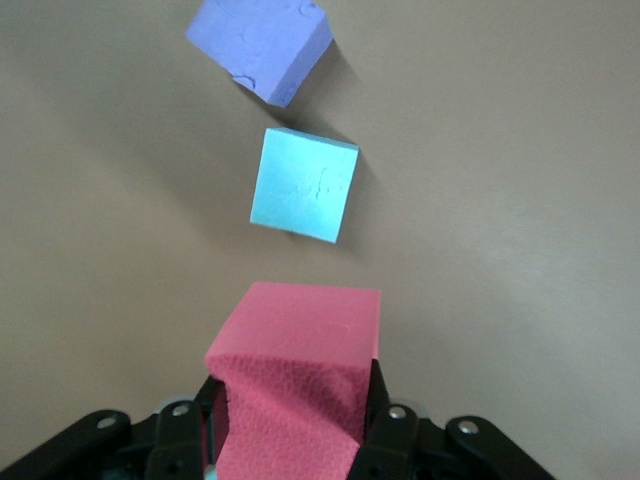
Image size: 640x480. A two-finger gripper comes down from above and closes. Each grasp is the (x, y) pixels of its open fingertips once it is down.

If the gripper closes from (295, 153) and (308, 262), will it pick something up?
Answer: No

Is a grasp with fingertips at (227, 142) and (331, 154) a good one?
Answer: No

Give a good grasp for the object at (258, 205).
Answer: [[252, 168], [363, 194]]

